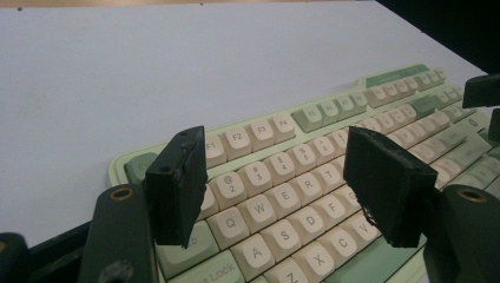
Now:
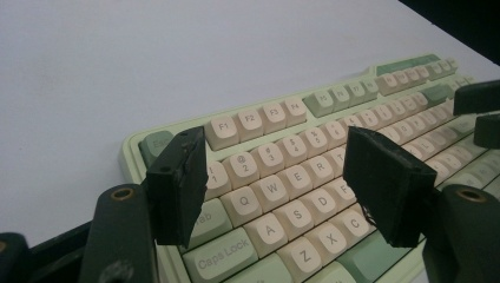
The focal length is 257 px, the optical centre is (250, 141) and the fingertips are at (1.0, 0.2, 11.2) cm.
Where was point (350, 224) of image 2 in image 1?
[338, 244]
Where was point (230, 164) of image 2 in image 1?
[217, 185]
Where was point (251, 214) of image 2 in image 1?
[238, 236]
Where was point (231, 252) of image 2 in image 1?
[217, 278]
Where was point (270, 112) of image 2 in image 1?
[258, 130]
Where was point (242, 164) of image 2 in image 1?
[229, 184]
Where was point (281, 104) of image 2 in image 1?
[269, 121]
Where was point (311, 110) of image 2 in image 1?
[300, 125]
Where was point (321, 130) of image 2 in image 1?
[309, 146]
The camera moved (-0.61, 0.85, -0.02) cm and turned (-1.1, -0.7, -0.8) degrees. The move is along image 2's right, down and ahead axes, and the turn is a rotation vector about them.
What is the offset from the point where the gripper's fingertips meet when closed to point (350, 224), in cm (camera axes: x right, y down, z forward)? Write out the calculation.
Match in image 1: (338, 244)
Lens distortion: small
With the camera's turn undone = (338, 244) rotated by (1.1, 0.7, 0.8) degrees = (339, 240)
Shift in y = 240 - 224 = 16 px
Pixels from centre = 240 - 141 = 99 px
Depth = (focal length * move down - pixels from centre * move ahead) / shift = (257 * 0.85 - 99 * (-0.02)) / 16 = (218.45 - (-1.98)) / 16 = 220.43 / 16 = 13.8 cm
Right of the camera = (x - centre x) * depth / focal length = (350 - 250) * 13.8 / 257 = 5.4 cm
Down from the camera = (y - centre y) * depth / focal length = (224 - 141) * 13.8 / 257 = 4.5 cm
From the fingertips = (right, down, depth) - fingertips = (5.4, 4.5, 13.8) - (1.0, 0.2, 11.2) = (4.4, 4.3, 2.6) cm
If I closed now, would that point be between the fingertips? no
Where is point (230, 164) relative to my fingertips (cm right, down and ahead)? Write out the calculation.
Match in image 1: (217, 185)
Lens distortion: small
With the camera's turn undone = (217, 185) rotated by (1.1, 0.7, 0.8) degrees = (220, 179)
Shift in y = 179 - 164 = 15 px
Pixels from centre = 179 - 141 = 38 px
Depth = (focal length * move down - pixels from centre * move ahead) / shift = (257 * 0.85 - 38 * (-0.02)) / 15 = (218.45 - (-0.76)) / 15 = 219.21 / 15 = 14.6 cm
Right of the camera = (x - centre x) * depth / focal length = (230 - 250) * 14.6 / 257 = -1.1 cm
Down from the camera = (y - centre y) * depth / focal length = (164 - 141) * 14.6 / 257 = 1.3 cm
From the fingertips = (right, down, depth) - fingertips = (-1.1, 1.3, 14.6) - (1.0, 0.2, 11.2) = (-2.1, 1.1, 3.4) cm
If I closed now, would that point be between the fingertips? no
